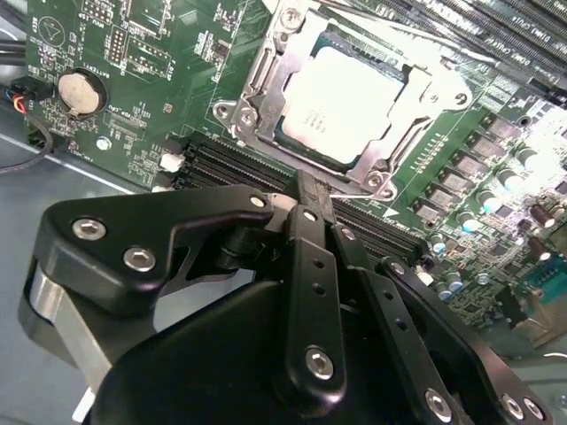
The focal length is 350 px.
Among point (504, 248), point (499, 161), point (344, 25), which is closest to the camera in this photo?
point (344, 25)

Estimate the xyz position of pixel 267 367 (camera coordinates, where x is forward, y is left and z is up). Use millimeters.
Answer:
(67, 3, -30)

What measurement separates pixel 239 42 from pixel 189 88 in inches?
1.32

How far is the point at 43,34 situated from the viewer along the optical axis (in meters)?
0.163

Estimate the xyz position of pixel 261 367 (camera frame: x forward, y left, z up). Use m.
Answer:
(0.066, 0.004, -0.030)

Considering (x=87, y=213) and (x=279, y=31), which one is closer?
(x=87, y=213)

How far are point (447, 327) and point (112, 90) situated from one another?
17.8cm

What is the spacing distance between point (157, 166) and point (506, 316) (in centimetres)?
22.1

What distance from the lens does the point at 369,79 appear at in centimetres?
15.0

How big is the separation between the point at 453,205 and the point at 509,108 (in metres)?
0.055

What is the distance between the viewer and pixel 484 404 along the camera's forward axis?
0.080m

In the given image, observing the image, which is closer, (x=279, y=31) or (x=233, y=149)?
(x=279, y=31)

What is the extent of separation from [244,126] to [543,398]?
0.637 feet

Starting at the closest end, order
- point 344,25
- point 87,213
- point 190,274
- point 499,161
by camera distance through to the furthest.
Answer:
1. point 87,213
2. point 190,274
3. point 344,25
4. point 499,161

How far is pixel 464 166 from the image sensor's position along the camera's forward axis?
168 millimetres

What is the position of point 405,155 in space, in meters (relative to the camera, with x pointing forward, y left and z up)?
(0.169, -0.059, 0.026)

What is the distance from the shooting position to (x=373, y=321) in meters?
0.087

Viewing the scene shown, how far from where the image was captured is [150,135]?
0.607 feet

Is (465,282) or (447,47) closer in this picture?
(447,47)

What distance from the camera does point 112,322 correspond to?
6.8 centimetres

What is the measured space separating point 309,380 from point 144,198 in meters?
0.058

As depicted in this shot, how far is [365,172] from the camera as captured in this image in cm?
17.5

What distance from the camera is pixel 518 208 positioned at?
18.4 cm
